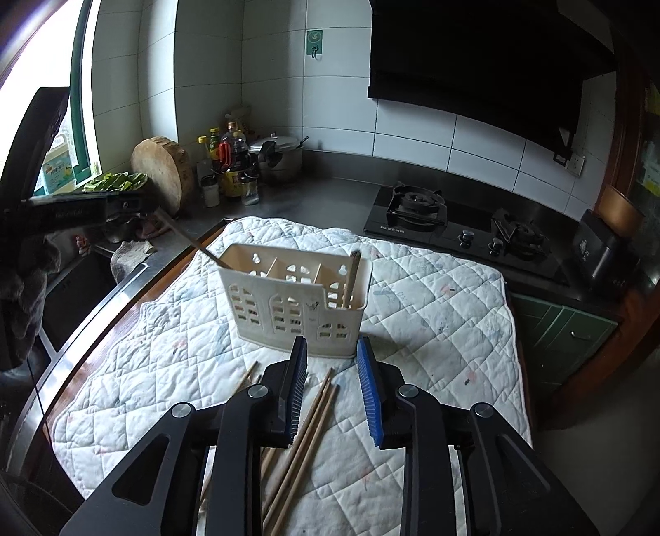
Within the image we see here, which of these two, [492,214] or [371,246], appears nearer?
[371,246]

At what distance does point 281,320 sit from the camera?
0.335 meters

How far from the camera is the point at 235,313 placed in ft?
1.163

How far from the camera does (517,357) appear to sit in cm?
36.5

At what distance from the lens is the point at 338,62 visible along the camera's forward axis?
76.5 centimetres

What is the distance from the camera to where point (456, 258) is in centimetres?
59.5

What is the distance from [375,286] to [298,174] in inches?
28.84

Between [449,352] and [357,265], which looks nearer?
[357,265]

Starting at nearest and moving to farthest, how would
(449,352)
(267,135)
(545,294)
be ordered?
1. (449,352)
2. (545,294)
3. (267,135)

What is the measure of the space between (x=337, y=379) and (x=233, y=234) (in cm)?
47.6

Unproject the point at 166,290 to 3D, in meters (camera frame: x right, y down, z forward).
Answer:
(-0.353, 0.021, 0.471)

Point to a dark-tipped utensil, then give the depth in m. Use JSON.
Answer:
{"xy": [351, 278], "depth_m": 0.324}

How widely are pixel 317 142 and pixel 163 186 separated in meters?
0.691

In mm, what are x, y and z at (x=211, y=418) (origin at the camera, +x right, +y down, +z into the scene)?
(-37, 44, 67)

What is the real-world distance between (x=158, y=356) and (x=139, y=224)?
598 millimetres

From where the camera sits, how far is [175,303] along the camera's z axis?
44.6cm

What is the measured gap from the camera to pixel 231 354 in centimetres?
36.7

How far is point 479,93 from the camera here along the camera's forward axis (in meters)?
0.622
